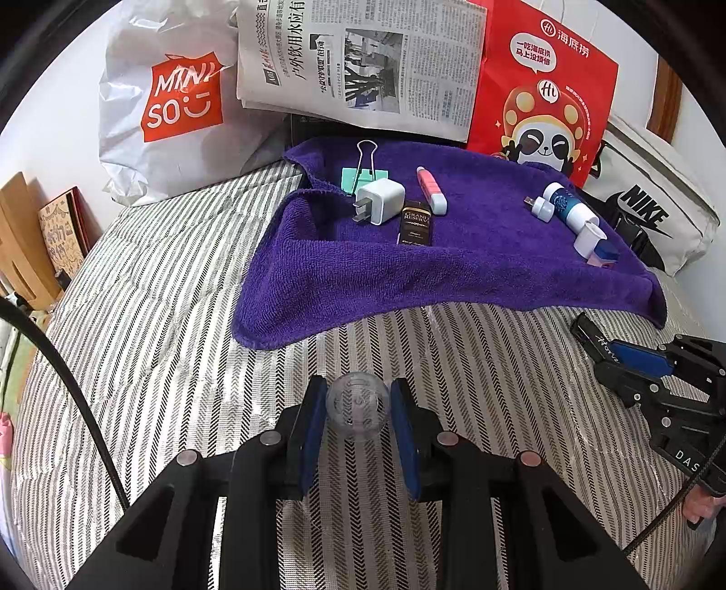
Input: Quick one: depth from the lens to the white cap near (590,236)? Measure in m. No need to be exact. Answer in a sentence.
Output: Seen from the camera, the white cap near (590,236) lies at a depth of 0.20m.
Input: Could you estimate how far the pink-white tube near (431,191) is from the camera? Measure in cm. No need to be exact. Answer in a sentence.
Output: From the lens, the pink-white tube near (431,191) is about 22cm away.
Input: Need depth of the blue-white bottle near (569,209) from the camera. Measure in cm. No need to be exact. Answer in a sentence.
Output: Seen from the camera, the blue-white bottle near (569,209) lies at a depth of 23cm.
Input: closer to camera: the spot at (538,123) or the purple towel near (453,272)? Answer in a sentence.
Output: Of the spot at (538,123) and the purple towel near (453,272), the camera is closer to the purple towel near (453,272).
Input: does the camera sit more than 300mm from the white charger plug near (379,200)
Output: No
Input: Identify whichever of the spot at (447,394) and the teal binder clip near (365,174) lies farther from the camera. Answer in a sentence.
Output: Between the spot at (447,394) and the teal binder clip near (365,174), the object deeper in the scene is the teal binder clip near (365,174).
